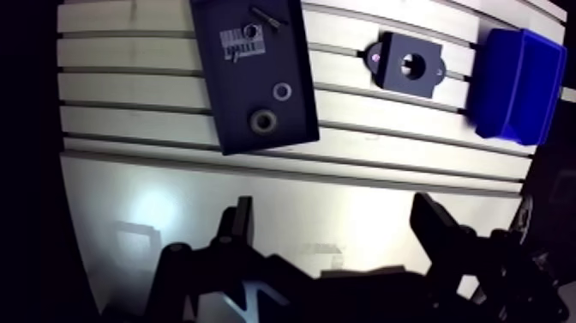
> Poking the blue bin @ (x=514, y=85) so it moves away from the image's vertical centre line: left or right side?
left
> To lose sight of the housing as quickly as possible by panning, which way should the camera go, right or left?
left
> Where should a highlight box go to cover the housing, left or right?
right
> Would the blue bin @ (x=514, y=85) have to move leftward in the picture to reach its centre?
yes
> Reading the photo as a north-up map, which of the housing or the bearing would you reach first when walking in from its northern edge?
the housing
